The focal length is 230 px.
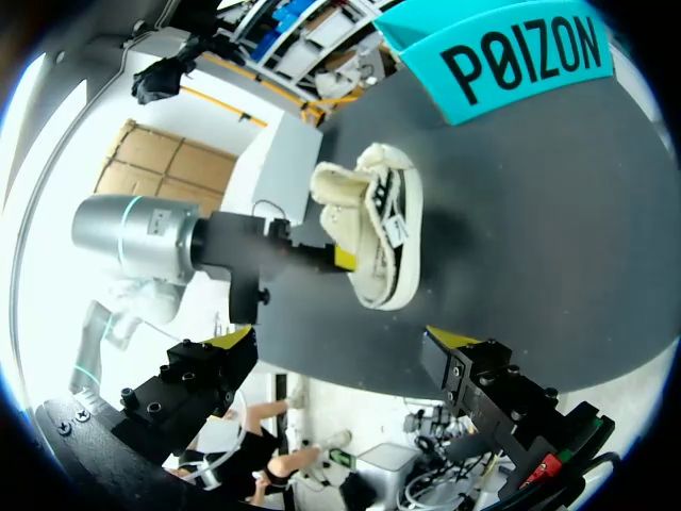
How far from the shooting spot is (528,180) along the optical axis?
19.3cm

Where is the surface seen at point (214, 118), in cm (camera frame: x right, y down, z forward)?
(-116.9, -124.2, 157.5)

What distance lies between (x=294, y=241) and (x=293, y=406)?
1.408m

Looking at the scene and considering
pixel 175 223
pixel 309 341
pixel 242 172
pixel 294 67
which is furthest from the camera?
pixel 294 67

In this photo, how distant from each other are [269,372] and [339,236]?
1454mm

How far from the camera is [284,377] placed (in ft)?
5.388

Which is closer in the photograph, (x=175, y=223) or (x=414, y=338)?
(x=175, y=223)

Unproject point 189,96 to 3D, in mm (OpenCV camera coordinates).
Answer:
(-1402, -1455, 1354)

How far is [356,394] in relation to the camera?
1.115 m

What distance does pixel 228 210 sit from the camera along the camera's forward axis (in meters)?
0.615

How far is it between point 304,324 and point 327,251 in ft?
0.776

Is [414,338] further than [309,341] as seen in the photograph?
No

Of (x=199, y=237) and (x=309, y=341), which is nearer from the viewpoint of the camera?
(x=199, y=237)

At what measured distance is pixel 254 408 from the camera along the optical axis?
1178 millimetres

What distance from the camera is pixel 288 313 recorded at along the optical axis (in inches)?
19.22

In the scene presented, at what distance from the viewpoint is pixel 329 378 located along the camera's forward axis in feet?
1.152

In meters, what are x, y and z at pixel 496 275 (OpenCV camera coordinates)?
(0.175, 0.025, 0.209)

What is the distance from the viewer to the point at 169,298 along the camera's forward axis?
20.9cm

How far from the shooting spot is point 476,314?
0.708 ft

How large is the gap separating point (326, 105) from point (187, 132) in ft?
4.749

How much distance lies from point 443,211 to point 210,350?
29.7 centimetres

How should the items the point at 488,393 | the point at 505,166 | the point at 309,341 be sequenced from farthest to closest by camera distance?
the point at 309,341 → the point at 505,166 → the point at 488,393

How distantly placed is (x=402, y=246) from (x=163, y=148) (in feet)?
6.035
